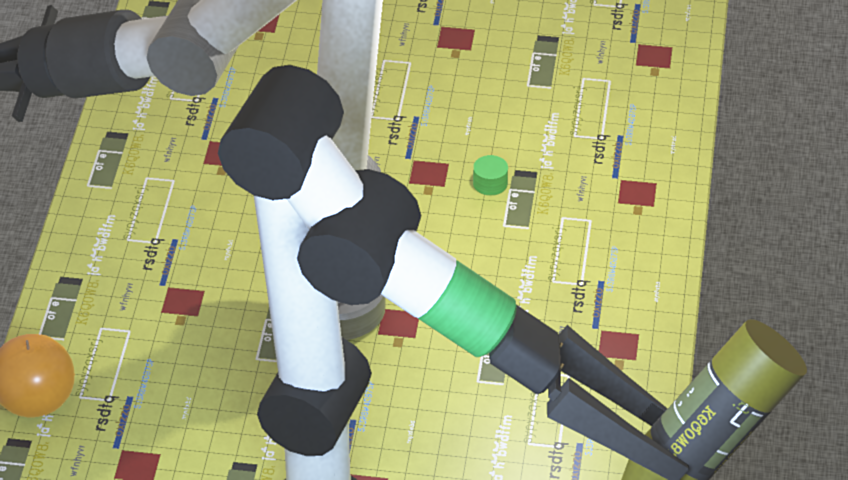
The distance from the camera to the cylinder @ (490, 175) is 2.71 metres.
The distance from the camera to the spot at pixel (69, 357) is 2.50 metres.
Between the spot at pixel (110, 109) and the spot at pixel (806, 307), the one closer to the camera is the spot at pixel (110, 109).
The distance between the lens and the spot at pixel (740, 410) is 2.13 metres.
A string stretched from the spot at pixel (53, 385) to the spot at pixel (806, 307) would measure 1.47 metres.
Out of the spot at pixel (53, 385) and the spot at pixel (311, 191), the one further from the camera is the spot at pixel (53, 385).
The direct distance between the spot at pixel (311, 191) and the cylinder @ (490, 175) works out to 0.64 metres.
The spot at pixel (356, 313) sits 2.56 metres from the camera.
